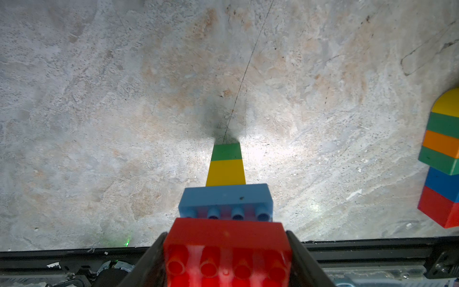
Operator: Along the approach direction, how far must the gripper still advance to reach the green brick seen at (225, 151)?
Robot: 9.1 cm.
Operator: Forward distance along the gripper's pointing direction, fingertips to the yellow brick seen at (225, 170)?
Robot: 5.8 cm.
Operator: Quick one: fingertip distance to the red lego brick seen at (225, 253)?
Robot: 1.9 cm.
